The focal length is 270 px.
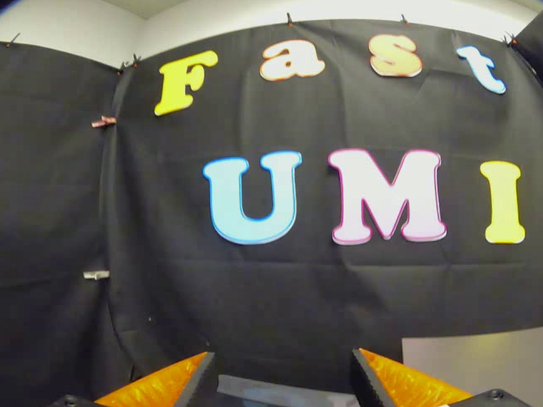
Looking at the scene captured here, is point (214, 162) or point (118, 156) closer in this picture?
point (214, 162)

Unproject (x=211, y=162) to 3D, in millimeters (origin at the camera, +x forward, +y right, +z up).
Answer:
(920, -205, 165)

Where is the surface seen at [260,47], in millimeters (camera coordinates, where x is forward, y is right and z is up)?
(963, -54, 752)

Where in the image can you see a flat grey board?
[520,369]

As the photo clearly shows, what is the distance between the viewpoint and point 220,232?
873 millimetres

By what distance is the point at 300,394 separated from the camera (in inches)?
15.73

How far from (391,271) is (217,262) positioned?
54.7 centimetres

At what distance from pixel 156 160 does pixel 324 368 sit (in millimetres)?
1033

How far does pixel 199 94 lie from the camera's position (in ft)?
3.226

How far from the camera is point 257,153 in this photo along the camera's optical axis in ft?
2.903

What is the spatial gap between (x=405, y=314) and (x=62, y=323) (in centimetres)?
119.4

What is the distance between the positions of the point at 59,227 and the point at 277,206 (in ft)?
2.637

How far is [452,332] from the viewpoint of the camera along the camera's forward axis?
632 mm

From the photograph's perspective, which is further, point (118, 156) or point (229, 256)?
point (118, 156)

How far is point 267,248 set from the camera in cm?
82.7

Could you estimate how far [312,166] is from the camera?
83.3 centimetres

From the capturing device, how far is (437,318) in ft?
2.155

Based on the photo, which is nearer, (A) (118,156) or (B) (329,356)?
(B) (329,356)
